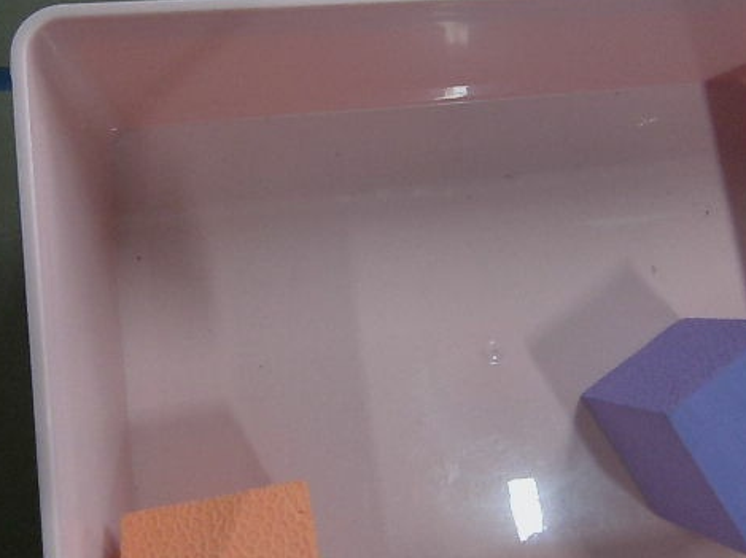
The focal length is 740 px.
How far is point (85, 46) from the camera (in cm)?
23.1
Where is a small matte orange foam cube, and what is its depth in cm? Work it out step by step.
Pixel: (252, 530)
Opposite edges: (121, 526), (314, 526)
Apparent span = 314 − 121 = 193 px
Real span ≈ 6.2 cm
Distance = focal length × real span / apparent span = 740 × 6.2 / 193 = 23.8 cm
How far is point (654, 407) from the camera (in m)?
0.272
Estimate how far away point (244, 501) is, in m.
0.241
